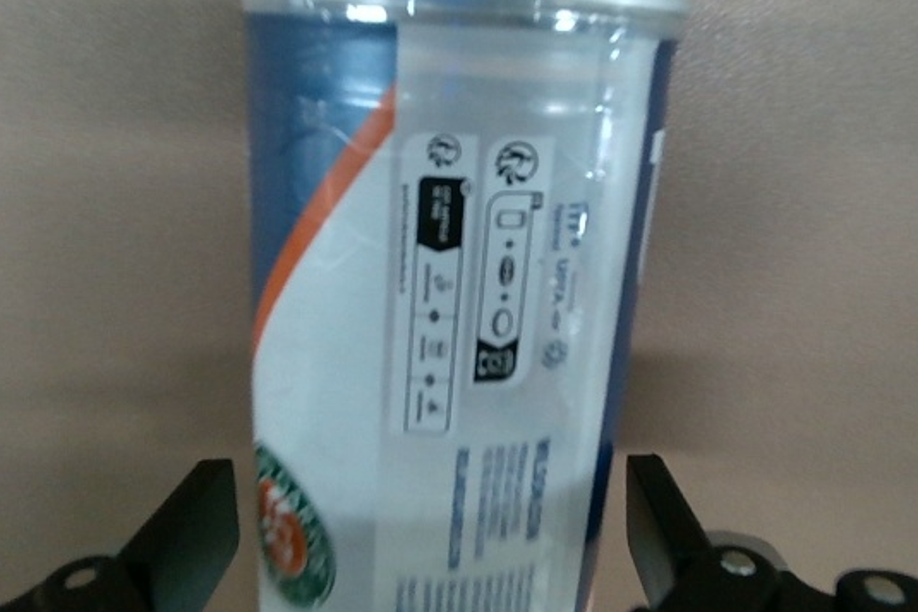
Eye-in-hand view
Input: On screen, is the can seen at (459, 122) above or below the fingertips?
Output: Above.
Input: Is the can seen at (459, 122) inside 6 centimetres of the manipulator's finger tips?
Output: No.
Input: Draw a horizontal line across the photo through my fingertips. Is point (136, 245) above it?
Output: Yes.
